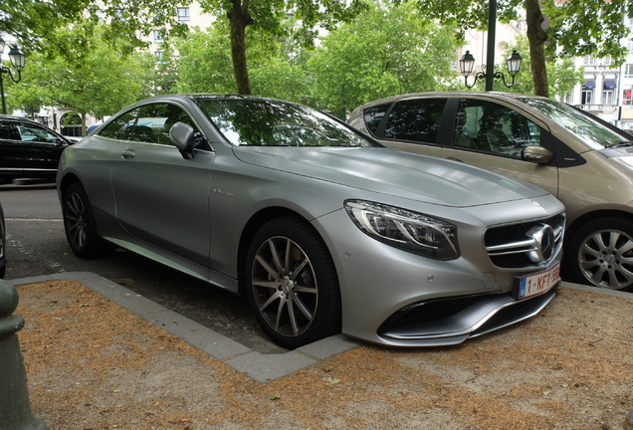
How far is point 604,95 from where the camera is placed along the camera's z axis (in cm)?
6525

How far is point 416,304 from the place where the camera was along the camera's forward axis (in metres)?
3.06

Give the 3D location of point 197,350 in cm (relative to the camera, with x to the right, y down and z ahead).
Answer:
(-66, 75, 325)

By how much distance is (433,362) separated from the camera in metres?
3.03

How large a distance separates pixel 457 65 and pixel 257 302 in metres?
68.2

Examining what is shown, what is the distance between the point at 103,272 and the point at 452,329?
3648mm

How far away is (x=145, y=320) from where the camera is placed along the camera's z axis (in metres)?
3.80

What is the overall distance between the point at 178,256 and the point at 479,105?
342 centimetres

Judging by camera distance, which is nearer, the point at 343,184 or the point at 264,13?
the point at 343,184

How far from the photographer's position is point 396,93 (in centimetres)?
3822

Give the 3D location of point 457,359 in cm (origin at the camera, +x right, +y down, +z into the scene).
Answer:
(74, 76, 307)

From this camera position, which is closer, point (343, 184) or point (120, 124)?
point (343, 184)

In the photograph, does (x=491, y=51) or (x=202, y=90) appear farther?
(x=202, y=90)

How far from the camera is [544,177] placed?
17.1ft

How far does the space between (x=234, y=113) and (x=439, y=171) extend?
1.70m

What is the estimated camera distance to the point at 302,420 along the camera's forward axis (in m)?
2.48

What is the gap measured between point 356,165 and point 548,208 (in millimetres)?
1256

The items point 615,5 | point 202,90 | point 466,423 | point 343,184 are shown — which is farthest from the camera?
point 202,90

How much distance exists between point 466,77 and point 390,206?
20.1 m

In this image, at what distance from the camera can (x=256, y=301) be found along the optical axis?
3.71 metres

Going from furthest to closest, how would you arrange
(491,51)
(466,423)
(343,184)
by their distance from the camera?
(491,51), (343,184), (466,423)

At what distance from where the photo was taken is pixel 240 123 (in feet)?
14.5

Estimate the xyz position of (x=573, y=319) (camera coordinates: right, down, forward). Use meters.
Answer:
(1.65, 0.67, 3.75)
